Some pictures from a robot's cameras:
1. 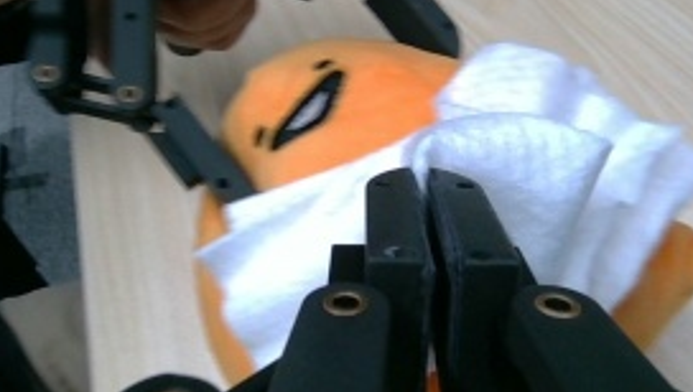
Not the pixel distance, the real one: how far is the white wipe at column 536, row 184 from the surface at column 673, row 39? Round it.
8 inches
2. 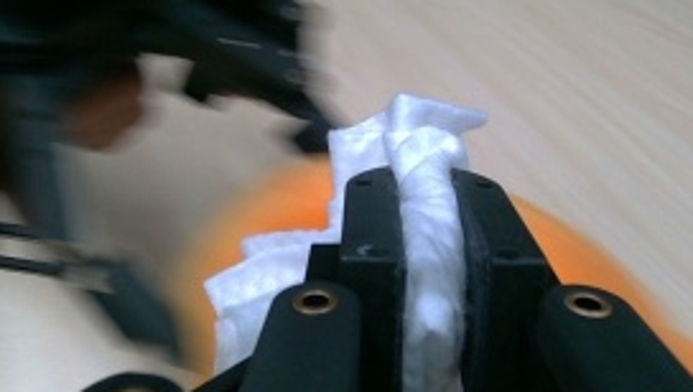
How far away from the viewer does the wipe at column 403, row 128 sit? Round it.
5 inches
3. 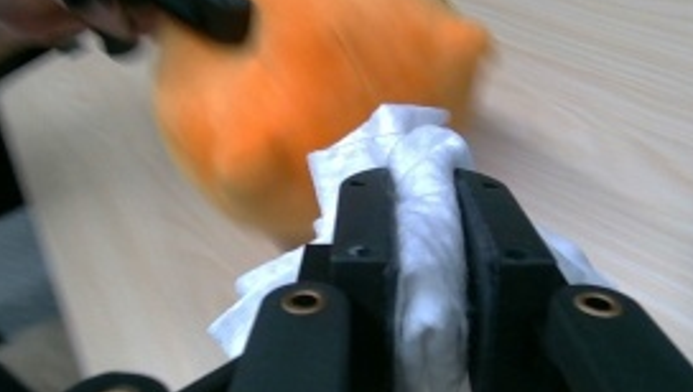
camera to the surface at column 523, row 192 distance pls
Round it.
10 inches
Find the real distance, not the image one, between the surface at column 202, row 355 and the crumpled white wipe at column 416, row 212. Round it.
7 inches
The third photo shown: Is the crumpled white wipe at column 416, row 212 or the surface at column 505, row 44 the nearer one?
the crumpled white wipe at column 416, row 212
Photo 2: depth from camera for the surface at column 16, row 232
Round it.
5 inches
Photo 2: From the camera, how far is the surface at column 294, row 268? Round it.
4 inches
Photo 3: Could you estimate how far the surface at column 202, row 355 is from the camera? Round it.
10 inches
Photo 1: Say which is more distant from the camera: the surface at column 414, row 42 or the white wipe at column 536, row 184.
the surface at column 414, row 42
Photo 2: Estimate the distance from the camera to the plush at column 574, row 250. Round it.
11 inches
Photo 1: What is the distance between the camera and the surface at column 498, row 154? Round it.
4 inches
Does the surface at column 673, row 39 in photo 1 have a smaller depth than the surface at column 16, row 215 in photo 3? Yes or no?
yes
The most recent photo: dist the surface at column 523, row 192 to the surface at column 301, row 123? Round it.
5 inches
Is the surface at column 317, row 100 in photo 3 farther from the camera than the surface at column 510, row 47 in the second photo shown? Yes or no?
no
